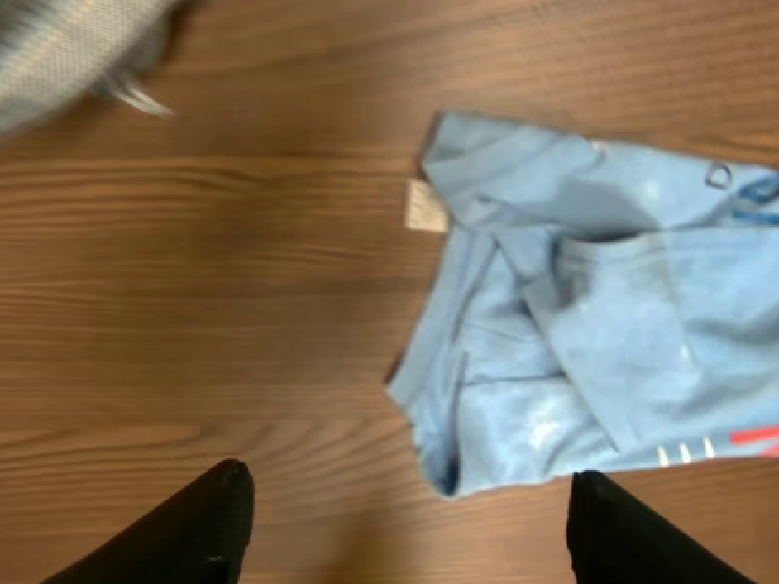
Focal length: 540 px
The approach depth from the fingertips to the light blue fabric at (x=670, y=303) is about 180 mm.
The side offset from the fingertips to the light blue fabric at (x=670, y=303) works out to 134 mm right.
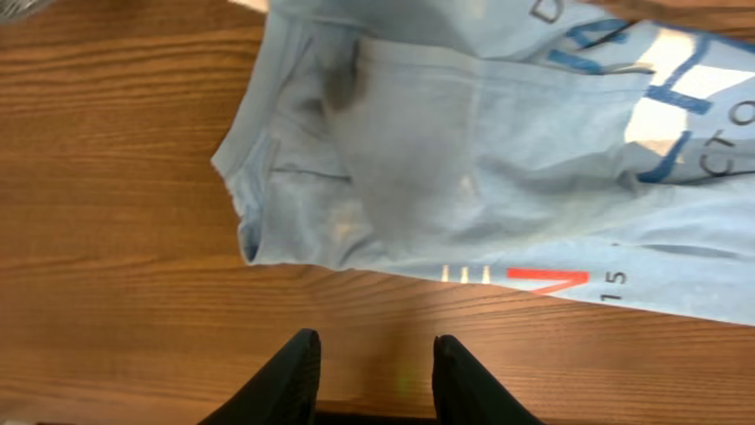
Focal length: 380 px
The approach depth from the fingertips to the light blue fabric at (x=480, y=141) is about 158 mm.
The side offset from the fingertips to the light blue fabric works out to 62 mm right.
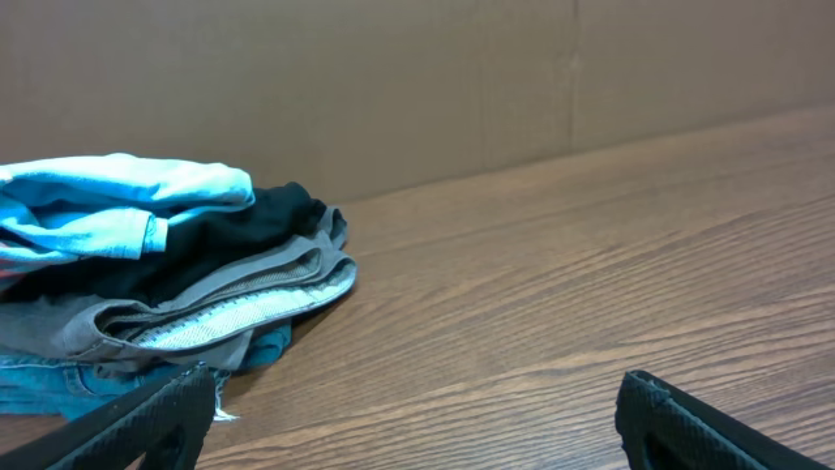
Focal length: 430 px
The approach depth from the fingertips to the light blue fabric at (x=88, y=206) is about 180 mm.
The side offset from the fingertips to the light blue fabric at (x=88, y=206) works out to 213 mm left.
